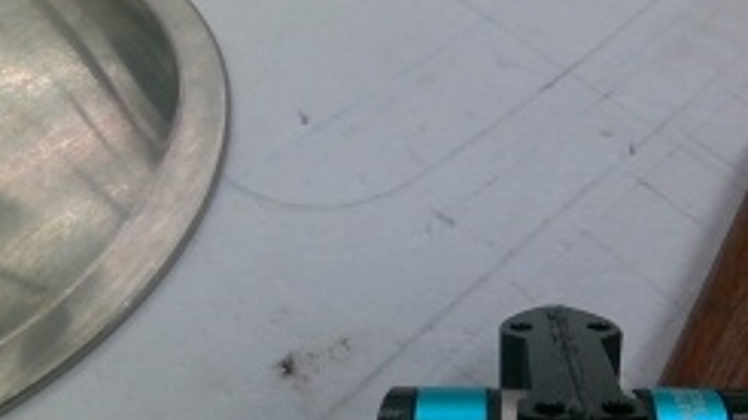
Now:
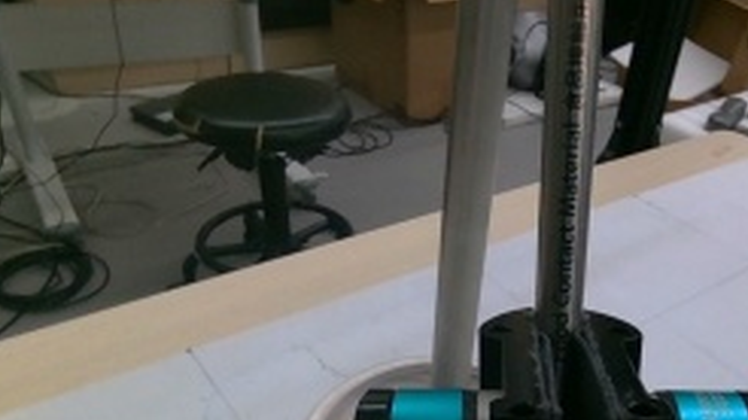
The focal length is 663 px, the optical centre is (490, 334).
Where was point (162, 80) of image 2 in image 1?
out of view
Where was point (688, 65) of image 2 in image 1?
out of view
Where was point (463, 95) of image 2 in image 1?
out of view
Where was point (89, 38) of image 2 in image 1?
out of view
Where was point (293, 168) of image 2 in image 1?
out of view
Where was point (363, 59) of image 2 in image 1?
out of view
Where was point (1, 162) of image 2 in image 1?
out of view
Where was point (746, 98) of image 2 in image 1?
out of view
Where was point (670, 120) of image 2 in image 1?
out of view
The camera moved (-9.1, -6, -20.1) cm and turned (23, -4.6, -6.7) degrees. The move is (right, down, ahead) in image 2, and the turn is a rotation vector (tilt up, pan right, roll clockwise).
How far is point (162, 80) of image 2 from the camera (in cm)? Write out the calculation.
Match in image 1: out of view, so can't triangulate
Depth by eye ≈ 234.7 cm
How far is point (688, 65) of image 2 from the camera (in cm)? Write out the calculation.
Match in image 1: out of view, so can't triangulate
Depth by eye ≈ 268.2 cm
